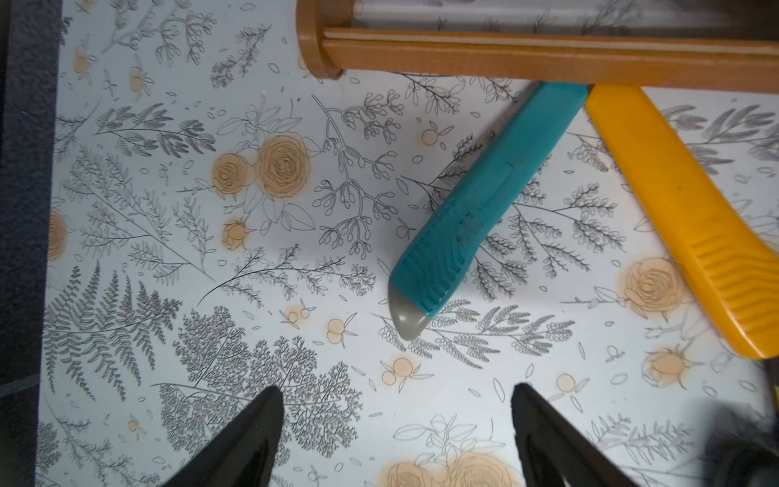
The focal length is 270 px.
the teal art knife left-right offset from the fingertips ... 48mm to the right
remaining stroke from the gripper tips to the teal art knife ... 73mm
vertical aim offset for the teal art knife, gripper frame ... 36mm up
